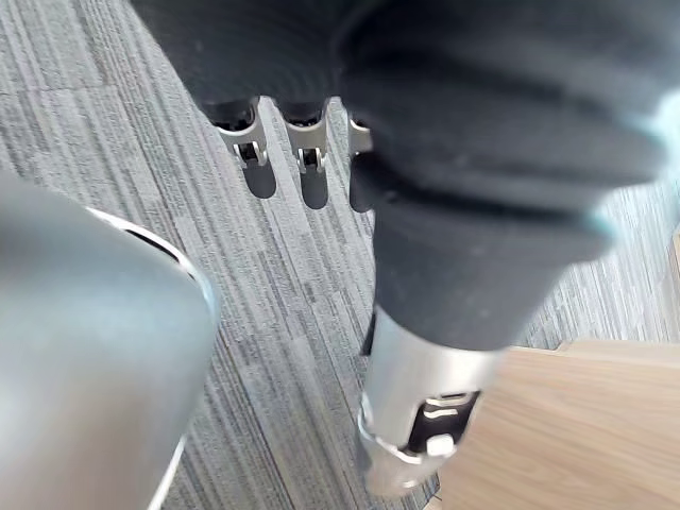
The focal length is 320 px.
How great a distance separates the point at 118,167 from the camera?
0.496m

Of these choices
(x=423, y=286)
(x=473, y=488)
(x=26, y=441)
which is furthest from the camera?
(x=473, y=488)

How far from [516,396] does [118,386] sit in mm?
633

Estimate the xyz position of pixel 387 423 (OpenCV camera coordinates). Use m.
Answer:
(0.011, 0.046, 0.093)

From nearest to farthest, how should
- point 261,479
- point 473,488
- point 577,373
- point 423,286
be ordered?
point 423,286, point 577,373, point 261,479, point 473,488

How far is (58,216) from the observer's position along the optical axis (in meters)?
0.110

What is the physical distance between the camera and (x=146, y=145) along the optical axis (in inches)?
20.52

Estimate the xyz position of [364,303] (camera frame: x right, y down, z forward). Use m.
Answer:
(0.035, 0.094, 0.761)

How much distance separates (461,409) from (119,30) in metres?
0.709

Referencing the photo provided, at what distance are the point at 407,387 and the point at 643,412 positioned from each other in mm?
544

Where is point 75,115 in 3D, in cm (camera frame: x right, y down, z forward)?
(-39.9, -21.5, 46.9)

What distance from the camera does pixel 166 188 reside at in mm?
533

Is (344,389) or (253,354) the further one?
(344,389)

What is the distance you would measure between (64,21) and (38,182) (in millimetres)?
246

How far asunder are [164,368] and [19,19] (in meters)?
0.630

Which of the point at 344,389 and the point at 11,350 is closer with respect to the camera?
the point at 11,350

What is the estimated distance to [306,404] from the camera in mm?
647

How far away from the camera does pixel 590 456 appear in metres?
0.495

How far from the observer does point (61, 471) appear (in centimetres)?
9.1

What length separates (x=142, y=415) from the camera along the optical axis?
11.1 cm

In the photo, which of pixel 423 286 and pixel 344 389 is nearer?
pixel 423 286

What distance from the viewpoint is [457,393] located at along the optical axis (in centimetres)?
8.2

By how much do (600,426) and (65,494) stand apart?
0.618 m
